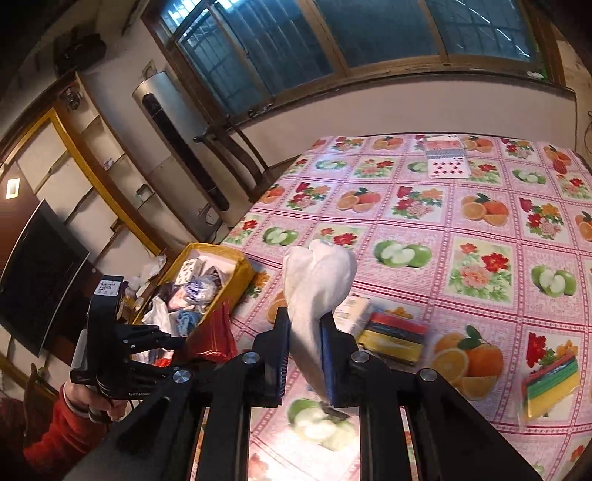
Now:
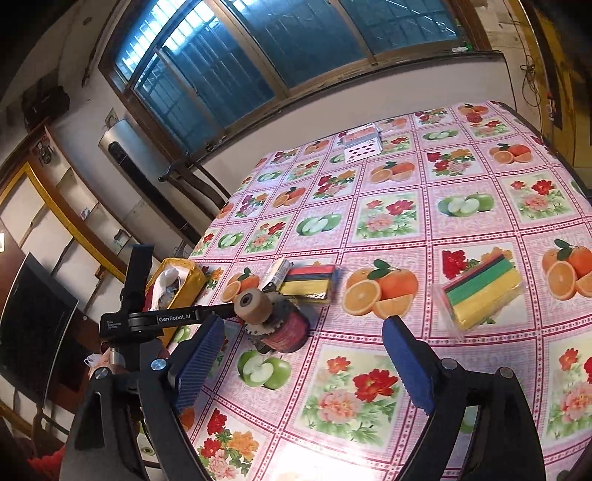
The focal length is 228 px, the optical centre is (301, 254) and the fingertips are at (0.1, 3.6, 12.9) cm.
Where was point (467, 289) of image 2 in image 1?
[543, 385]
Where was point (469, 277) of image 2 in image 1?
[547, 372]
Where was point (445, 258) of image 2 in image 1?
[530, 341]
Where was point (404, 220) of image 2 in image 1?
[500, 282]
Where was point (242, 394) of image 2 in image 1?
[291, 446]
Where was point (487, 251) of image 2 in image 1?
[562, 342]
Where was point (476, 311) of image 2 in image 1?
[542, 407]
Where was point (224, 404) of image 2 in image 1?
[267, 452]
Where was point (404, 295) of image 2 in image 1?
[489, 376]
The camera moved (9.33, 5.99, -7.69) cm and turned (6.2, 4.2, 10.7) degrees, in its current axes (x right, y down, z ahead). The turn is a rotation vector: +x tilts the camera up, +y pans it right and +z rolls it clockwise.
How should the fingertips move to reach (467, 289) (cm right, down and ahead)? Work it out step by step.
In image 1: (543, 385)
Lens distortion: too large to triangulate
Estimated depth ≈ 17.4 cm
Right of the camera ≈ 15.7 cm
Down from the camera ≈ 3.3 cm
From the fingertips = (right, down, depth) − fingertips = (15.7, 3.3, 17.4) − (0.1, 3.6, 12.9) = (15.6, -0.3, 4.5) cm
Is that point where the fingertips would close? no
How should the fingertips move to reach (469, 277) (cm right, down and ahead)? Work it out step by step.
In image 1: (547, 372)
Lens distortion: too large to triangulate
Estimated depth ≈ 17.8 cm
Right of the camera ≈ 16.4 cm
Down from the camera ≈ 2.2 cm
From the fingertips = (right, down, depth) − fingertips = (16.4, 2.2, 17.8) − (0.1, 3.6, 12.9) = (16.3, -1.4, 4.9) cm
Is that point where the fingertips would close? no
